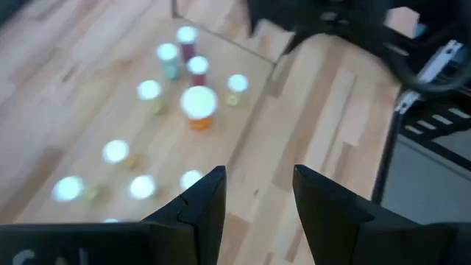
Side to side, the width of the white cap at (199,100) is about 48mm.
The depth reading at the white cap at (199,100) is 316mm.
